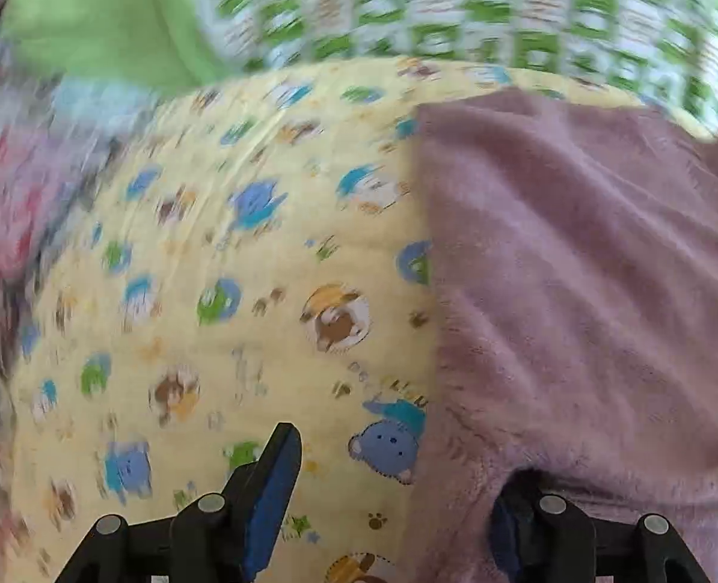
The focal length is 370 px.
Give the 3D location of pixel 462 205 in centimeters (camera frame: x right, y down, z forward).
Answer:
(4.4, -3.8, 15.2)

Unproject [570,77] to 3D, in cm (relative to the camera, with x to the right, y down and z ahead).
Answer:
(15.8, -17.3, 22.0)

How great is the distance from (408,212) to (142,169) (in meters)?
0.238

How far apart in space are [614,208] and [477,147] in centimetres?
7.6

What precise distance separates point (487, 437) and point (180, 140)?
0.317 m

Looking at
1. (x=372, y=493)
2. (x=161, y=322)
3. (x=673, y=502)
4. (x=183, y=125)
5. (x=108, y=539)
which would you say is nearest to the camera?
(x=108, y=539)

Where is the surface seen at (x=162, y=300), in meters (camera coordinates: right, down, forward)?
(-0.120, 0.002, 0.203)

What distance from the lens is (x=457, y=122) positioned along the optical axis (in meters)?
0.189

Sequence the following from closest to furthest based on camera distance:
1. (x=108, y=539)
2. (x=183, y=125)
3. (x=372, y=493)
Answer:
(x=108, y=539) → (x=372, y=493) → (x=183, y=125)

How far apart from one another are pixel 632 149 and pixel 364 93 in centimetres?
19.3

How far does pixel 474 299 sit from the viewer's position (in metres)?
0.124

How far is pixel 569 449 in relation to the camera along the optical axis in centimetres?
8.9

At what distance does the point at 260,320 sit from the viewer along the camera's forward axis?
18.5 cm

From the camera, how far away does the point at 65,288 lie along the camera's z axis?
0.757 feet

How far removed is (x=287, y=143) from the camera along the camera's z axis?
244mm

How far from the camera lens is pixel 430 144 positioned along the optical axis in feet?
0.627

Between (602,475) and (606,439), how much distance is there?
1.3 cm

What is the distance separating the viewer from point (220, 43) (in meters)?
0.241

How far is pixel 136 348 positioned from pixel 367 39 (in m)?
0.265

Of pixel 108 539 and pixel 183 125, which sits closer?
pixel 108 539

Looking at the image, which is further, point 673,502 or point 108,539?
point 673,502

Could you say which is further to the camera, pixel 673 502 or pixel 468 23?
pixel 468 23

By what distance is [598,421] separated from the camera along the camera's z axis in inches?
3.81
